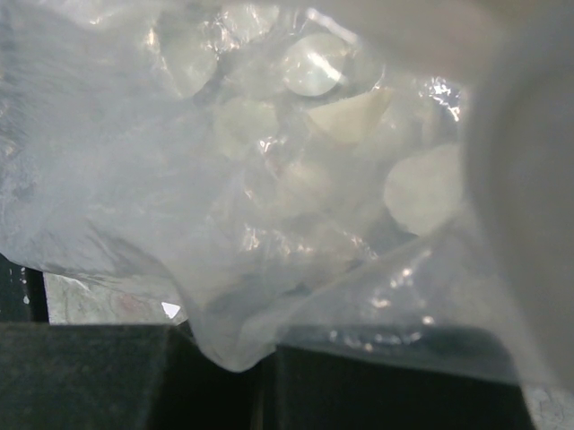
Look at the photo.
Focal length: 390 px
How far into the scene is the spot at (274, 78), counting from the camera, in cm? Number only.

18

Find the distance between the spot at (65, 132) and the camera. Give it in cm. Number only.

20

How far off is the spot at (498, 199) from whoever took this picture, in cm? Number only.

16

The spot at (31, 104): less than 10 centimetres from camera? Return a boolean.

false

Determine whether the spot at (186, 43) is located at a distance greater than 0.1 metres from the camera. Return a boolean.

true

